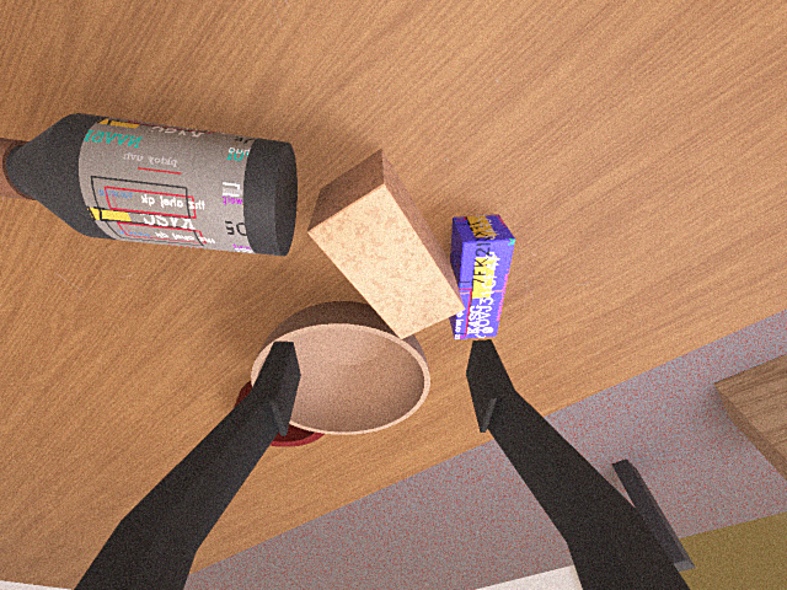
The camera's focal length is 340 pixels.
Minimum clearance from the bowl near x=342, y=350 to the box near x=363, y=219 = 0.4 centimeters
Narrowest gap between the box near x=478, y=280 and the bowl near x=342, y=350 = 2.6 centimeters
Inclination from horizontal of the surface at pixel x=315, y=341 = 1°
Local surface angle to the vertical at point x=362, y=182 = 0°
